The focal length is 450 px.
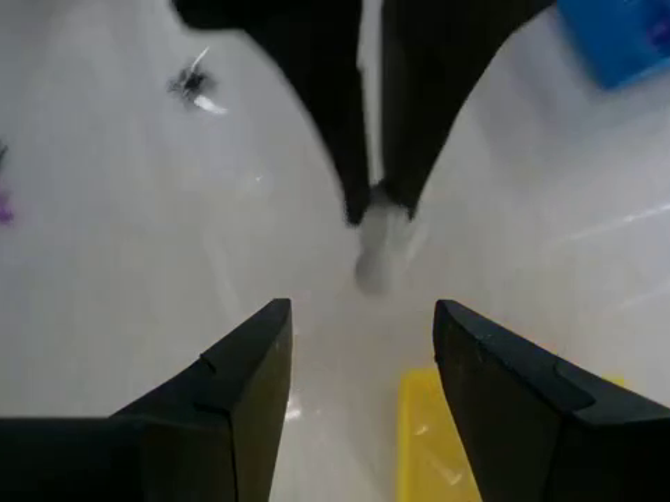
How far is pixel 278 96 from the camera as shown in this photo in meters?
0.31

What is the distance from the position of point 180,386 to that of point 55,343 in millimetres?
267

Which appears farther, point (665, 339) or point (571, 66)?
point (571, 66)

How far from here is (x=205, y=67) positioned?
0.31m

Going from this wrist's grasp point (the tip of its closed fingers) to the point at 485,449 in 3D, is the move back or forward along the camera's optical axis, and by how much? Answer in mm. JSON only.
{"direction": "back", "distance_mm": 27}

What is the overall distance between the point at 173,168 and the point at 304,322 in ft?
0.44

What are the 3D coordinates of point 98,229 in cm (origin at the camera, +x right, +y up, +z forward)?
(-15.4, 1.4, 29.3)

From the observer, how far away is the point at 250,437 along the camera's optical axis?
67 mm

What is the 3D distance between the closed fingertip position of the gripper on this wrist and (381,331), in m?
0.17

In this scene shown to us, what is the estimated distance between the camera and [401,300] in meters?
0.28

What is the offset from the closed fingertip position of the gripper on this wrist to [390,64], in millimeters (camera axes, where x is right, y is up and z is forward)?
(4, 64, 1)

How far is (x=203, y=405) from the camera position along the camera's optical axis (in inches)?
2.37

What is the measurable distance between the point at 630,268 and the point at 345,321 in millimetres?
183

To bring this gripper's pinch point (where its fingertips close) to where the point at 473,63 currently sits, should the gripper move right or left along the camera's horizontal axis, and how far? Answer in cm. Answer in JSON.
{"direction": "right", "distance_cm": 1.9}

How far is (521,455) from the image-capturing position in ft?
0.23

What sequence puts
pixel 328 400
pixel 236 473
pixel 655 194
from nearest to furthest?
1. pixel 236 473
2. pixel 328 400
3. pixel 655 194

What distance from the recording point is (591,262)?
0.29 meters

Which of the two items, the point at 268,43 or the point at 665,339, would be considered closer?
the point at 268,43

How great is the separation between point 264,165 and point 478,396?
9.53 inches

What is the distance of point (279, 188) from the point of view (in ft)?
0.97

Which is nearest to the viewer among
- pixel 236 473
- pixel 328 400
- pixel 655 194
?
pixel 236 473

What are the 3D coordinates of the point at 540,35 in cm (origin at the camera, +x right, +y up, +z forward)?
(14.4, 15.0, 31.5)

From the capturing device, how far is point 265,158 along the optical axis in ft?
0.98

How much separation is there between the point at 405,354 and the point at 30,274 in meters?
0.24

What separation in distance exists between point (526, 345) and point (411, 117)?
0.180ft

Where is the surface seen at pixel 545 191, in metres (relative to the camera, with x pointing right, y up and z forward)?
(0.136, 0.039, 0.295)
